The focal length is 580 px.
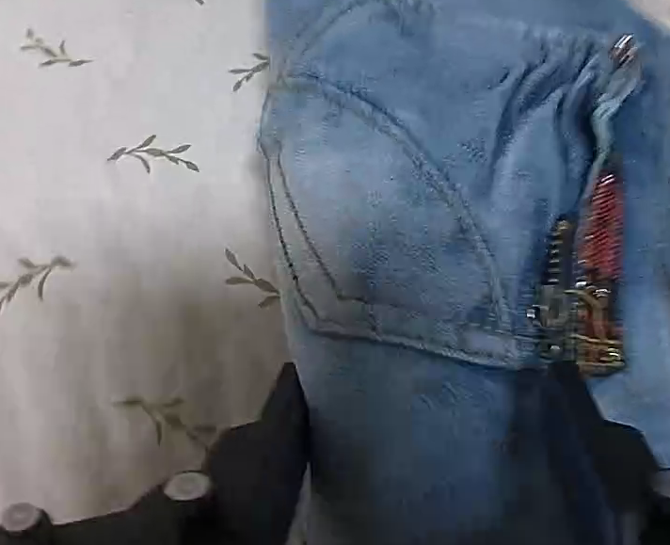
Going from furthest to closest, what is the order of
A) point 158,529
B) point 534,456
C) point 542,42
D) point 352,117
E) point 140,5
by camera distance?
point 140,5, point 542,42, point 352,117, point 534,456, point 158,529

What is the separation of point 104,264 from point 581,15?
16.8cm

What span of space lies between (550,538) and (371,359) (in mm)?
53

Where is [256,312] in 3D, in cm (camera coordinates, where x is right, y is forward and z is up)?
(-2.2, 15.7, -1.1)

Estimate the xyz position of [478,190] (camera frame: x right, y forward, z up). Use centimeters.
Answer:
(3.3, 13.0, 1.9)

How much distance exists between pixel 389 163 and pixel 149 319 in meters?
0.073

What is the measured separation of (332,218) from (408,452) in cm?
5.1

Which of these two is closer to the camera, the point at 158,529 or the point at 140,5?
the point at 158,529

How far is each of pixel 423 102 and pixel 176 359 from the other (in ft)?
0.295

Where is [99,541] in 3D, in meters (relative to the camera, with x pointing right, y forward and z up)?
(-0.037, 0.076, -0.041)

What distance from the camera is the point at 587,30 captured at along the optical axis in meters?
0.166

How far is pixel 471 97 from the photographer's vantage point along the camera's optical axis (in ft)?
0.462

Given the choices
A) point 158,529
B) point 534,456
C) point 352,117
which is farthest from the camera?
point 352,117

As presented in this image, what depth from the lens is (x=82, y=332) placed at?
13.8 cm

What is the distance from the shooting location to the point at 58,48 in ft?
0.544

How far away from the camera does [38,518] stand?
7.5cm

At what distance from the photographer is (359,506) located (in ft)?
0.350

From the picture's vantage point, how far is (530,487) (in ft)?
0.355

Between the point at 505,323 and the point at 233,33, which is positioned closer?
the point at 505,323

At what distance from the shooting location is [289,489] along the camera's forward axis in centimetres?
9.4

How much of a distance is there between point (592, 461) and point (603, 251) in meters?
0.072

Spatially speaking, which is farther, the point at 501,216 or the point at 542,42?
the point at 542,42

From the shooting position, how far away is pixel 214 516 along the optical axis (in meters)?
0.078
